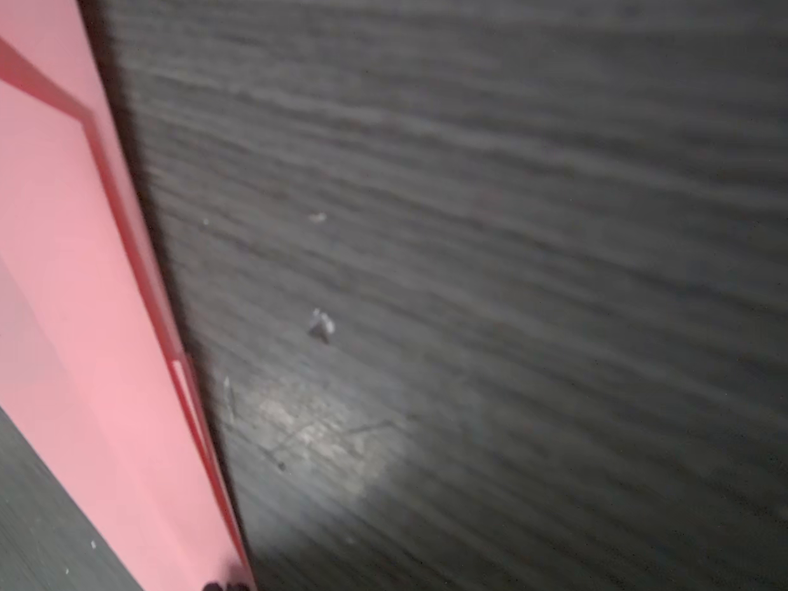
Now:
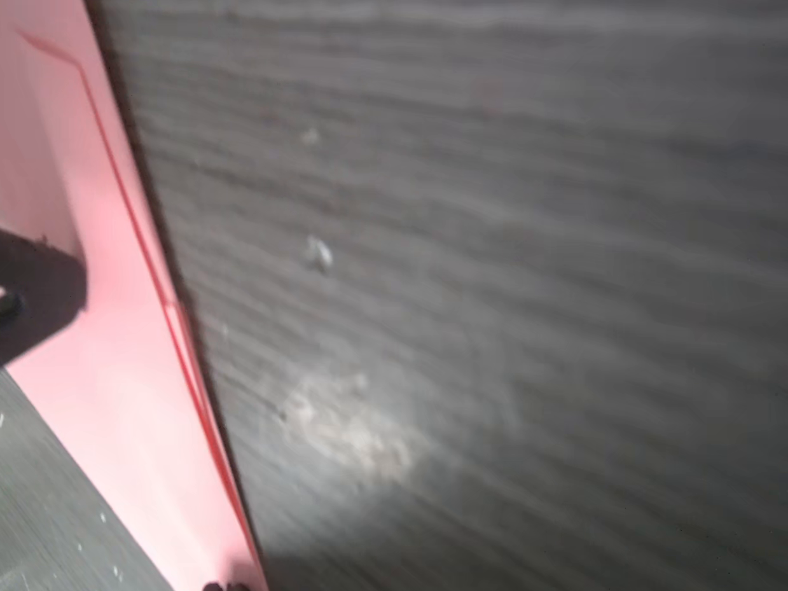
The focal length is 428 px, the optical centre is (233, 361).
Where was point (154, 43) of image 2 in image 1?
[166, 108]
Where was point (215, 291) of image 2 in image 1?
[218, 343]
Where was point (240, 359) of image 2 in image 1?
[242, 410]
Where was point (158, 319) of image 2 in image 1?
[162, 370]
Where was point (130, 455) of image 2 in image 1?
[124, 488]
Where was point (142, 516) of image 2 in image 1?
[135, 546]
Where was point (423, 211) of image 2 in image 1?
[422, 300]
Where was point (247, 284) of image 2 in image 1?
[251, 342]
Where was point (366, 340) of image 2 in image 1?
[364, 406]
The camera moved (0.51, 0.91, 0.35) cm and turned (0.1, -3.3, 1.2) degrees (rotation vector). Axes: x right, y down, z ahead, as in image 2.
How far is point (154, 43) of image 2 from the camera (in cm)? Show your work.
In image 1: (166, 108)
Lens distortion: small, but non-square pixels can throw off triangulation
Depth ≈ 7.3 cm
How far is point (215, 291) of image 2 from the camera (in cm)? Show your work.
In image 1: (218, 343)
Lens distortion: small
With the camera's turn undone = (218, 343) rotated by (-0.1, 3.3, -1.2) degrees = (242, 344)
Parallax in y = 344 − 291 = 53 px
Pixels from centre = 344 − 361 = -17 px
Depth = (focal length × move down − pixels from centre × move ahead) ÷ parallax = (428 × 0.91 − (-17) × 0.35) ÷ 53 = (389.48 − (-5.95)) ÷ 53 = 395.43 ÷ 53 = 7.5 cm
